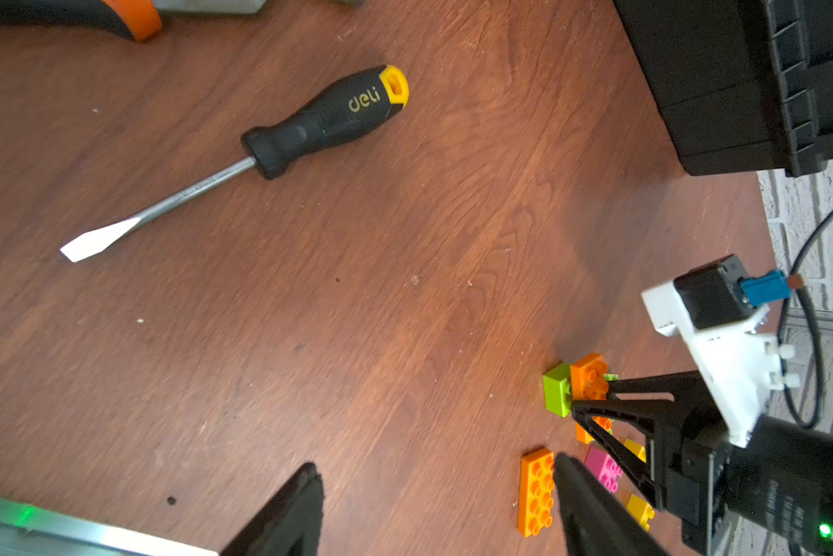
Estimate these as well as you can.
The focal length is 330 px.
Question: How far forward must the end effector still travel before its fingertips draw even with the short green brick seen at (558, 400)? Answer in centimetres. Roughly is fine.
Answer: 15 cm forward.

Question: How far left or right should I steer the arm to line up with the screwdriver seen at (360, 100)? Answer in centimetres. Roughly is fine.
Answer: Around 4 cm left.

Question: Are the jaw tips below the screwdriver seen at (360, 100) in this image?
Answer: Yes.

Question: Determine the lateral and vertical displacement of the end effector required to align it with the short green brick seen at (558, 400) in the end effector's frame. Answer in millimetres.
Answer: The gripper should go 100 mm right and 128 mm down.

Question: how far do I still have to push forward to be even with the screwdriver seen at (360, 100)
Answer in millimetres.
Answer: About 123 mm along the axis.

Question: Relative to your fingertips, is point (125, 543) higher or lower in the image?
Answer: Point (125, 543) is lower in the image.

